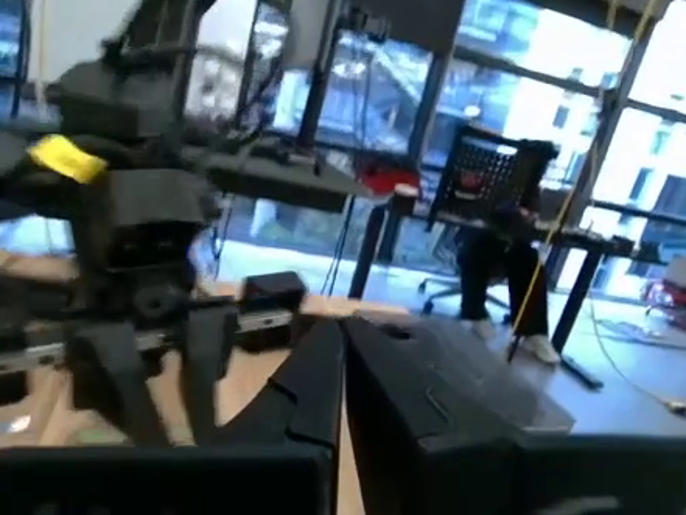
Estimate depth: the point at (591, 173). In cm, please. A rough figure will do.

406 cm

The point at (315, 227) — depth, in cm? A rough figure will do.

368 cm

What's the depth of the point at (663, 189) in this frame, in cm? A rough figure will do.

430 cm

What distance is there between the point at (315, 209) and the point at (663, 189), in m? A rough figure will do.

4.29 m

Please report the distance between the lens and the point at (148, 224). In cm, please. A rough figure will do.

23 cm

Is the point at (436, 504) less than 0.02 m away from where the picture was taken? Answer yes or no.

no

